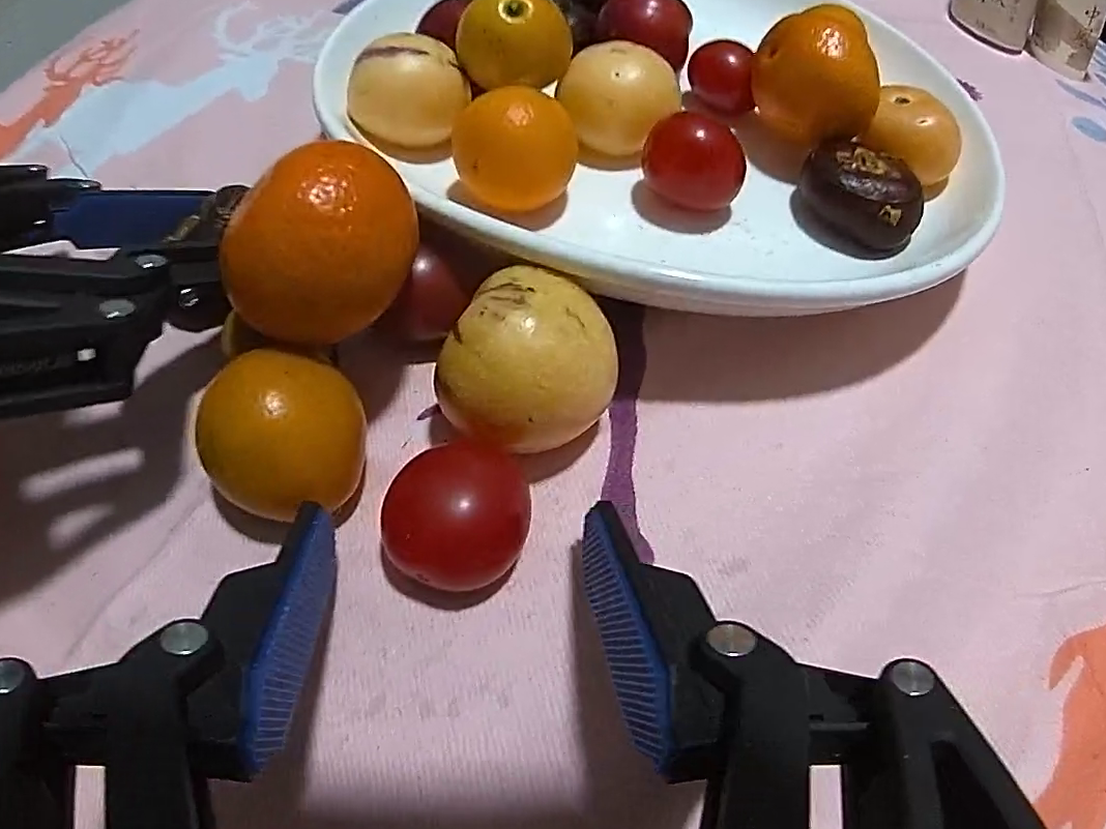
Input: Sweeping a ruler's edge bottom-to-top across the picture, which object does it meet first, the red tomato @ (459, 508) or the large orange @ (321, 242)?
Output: the red tomato
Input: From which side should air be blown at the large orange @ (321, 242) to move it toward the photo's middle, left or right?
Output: left
